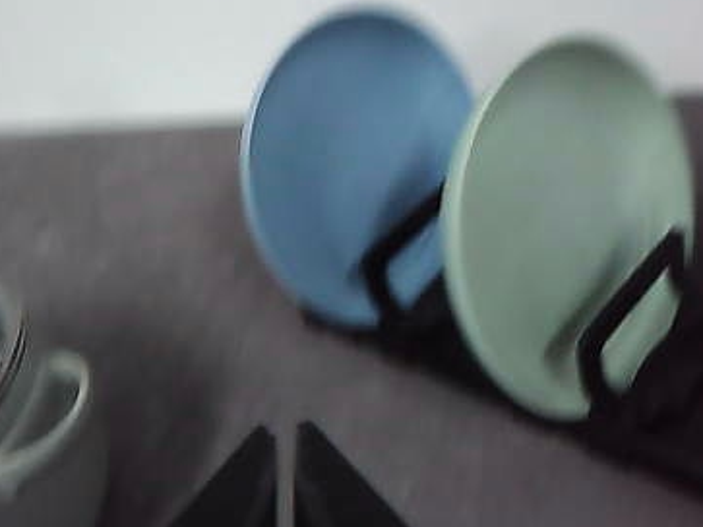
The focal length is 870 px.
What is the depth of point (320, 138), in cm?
54.5
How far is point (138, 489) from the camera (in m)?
0.528
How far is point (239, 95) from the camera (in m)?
0.874
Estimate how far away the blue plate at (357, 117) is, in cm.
55.6
